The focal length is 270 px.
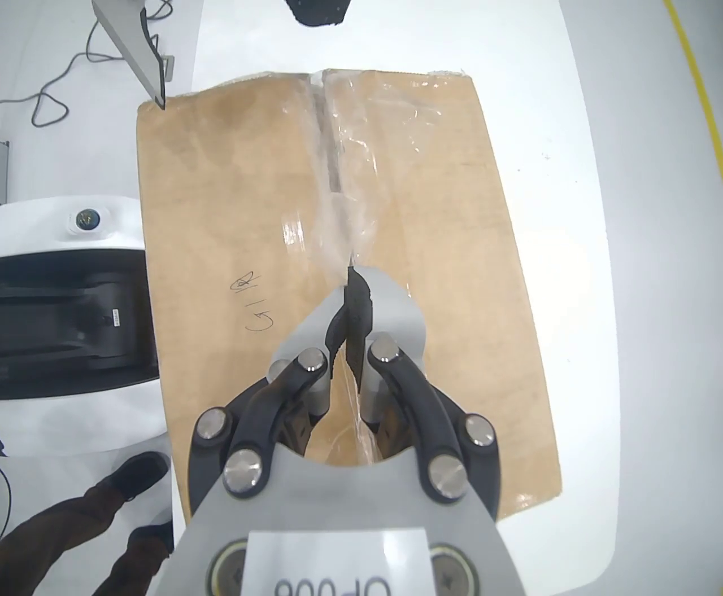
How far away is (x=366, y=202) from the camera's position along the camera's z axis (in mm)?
171

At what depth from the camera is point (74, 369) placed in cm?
57.3

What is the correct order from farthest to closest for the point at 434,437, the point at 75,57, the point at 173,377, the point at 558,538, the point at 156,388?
the point at 75,57 → the point at 156,388 → the point at 558,538 → the point at 173,377 → the point at 434,437

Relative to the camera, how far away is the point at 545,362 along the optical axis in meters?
0.35

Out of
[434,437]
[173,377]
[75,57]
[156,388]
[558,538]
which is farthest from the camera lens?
[75,57]

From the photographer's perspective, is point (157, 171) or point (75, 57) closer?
point (157, 171)

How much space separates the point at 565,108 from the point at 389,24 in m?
0.31

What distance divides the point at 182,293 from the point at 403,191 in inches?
5.94

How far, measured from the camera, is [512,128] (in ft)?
1.27

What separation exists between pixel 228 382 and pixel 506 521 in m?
0.41

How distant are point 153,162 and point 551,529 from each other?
1.944ft

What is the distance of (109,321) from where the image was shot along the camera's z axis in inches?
24.66

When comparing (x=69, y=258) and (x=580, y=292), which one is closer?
(x=580, y=292)

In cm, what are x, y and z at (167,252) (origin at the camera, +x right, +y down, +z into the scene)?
(-10.9, -2.0, 16.1)

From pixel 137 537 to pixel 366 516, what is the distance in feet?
3.76

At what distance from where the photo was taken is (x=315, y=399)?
0.08 m

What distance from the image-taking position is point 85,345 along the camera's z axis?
59.8cm

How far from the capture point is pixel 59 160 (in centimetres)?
85.1

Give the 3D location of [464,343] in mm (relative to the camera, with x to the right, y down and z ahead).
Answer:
(72, 37, 170)

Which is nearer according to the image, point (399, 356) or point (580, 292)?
point (399, 356)

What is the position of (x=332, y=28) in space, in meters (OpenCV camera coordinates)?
(-0.024, -0.374, 0.372)

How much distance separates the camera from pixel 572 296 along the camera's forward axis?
14.49 inches

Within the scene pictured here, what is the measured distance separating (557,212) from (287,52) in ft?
1.46
